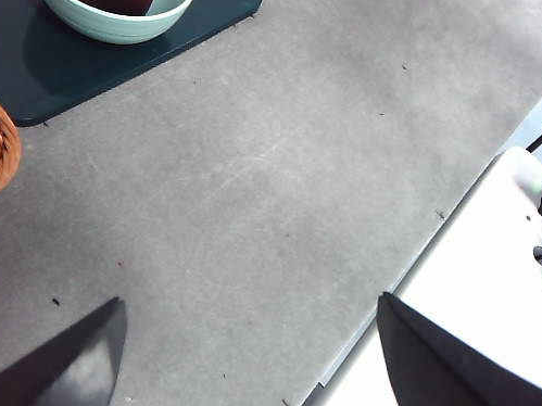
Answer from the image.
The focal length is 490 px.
direct distance the point at (340, 187)–the point at (126, 53) (centimetres) = 20.1
est. distance the point at (214, 398) to the point at (186, 397) (centimetres) = 1.8
the point at (214, 398) depth from viewpoint (centimetres) = 30.7
the point at (243, 79) camera range (centimetres) = 41.5
the point at (246, 130) rearward offset from the point at (186, 397) (centimetres) = 9.4
direct distance the point at (243, 79)–the point at (362, 290) (centimetres) = 19.8
depth at the point at (340, 187) (centimetres) = 41.0
